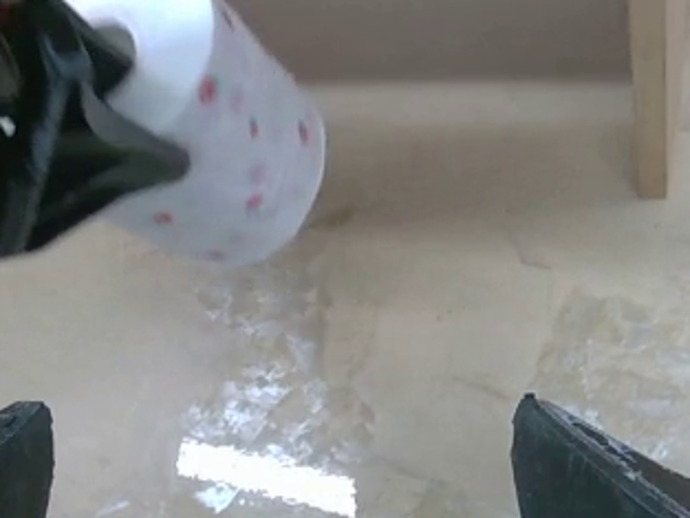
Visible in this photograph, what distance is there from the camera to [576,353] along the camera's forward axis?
0.469 meters

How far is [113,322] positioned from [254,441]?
0.474 ft

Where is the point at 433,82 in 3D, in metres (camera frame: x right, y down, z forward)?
(0.058, -0.117, 0.593)

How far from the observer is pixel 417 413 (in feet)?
1.575

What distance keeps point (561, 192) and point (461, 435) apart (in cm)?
15.7

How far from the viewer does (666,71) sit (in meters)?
0.411

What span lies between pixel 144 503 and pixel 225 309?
0.132m

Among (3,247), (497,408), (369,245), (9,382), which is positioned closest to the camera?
(3,247)

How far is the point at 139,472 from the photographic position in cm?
51.6

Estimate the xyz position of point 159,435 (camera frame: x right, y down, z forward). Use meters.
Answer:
(-0.115, 0.109, 0.525)

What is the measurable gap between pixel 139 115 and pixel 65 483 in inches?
11.75

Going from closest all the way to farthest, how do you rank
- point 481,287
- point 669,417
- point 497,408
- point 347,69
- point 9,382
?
point 669,417
point 497,408
point 481,287
point 9,382
point 347,69

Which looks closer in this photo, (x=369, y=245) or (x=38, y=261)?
(x=369, y=245)

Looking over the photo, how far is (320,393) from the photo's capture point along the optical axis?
505 mm

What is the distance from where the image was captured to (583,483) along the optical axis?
11.5cm

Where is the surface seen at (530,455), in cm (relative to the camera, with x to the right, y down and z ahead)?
(3.0, 3.2, 14.0)

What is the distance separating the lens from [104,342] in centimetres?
57.3

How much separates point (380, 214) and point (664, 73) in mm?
198

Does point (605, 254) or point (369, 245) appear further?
point (369, 245)

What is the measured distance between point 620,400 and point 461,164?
0.180 meters

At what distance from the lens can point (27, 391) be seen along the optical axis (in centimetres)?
57.3

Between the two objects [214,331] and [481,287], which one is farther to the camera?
[214,331]

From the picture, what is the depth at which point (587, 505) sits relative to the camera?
4.44 inches
